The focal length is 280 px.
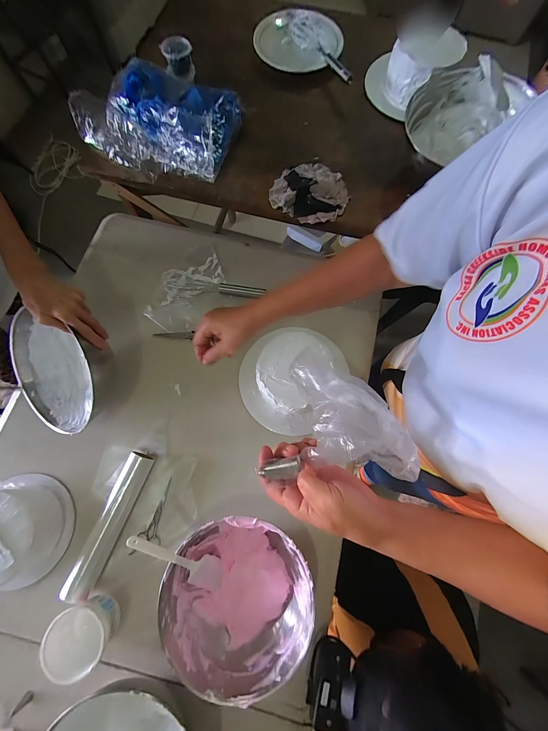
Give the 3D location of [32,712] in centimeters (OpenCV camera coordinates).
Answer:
(-40.0, 57.3, 46.1)

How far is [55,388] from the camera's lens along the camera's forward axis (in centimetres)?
59.5

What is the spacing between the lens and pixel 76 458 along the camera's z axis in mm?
572

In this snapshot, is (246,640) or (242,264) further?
(242,264)

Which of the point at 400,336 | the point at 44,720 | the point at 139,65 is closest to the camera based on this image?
the point at 44,720

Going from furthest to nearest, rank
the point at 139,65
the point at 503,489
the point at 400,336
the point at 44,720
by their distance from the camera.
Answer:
the point at 400,336 > the point at 139,65 > the point at 44,720 > the point at 503,489

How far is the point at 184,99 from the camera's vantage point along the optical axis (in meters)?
0.588

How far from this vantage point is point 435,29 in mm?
1527

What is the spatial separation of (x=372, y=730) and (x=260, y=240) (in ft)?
6.021

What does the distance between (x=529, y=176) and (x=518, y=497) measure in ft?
0.720

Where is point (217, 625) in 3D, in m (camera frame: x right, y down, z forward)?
(-0.099, 0.453, 0.486)

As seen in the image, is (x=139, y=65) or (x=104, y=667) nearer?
(x=104, y=667)

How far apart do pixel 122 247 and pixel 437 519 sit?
85.6 centimetres

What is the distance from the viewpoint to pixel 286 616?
1.578 ft

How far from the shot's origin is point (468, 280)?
0.235 meters

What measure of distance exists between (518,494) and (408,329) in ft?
4.323

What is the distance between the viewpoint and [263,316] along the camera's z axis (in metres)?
0.412

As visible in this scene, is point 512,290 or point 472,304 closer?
point 512,290

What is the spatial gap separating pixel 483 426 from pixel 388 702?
473 mm

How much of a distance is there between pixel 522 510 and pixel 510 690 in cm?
148.5

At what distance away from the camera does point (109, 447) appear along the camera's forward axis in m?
0.582

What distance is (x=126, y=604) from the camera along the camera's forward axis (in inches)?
20.30

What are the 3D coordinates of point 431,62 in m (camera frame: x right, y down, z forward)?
(0.335, -0.646, 0.593)
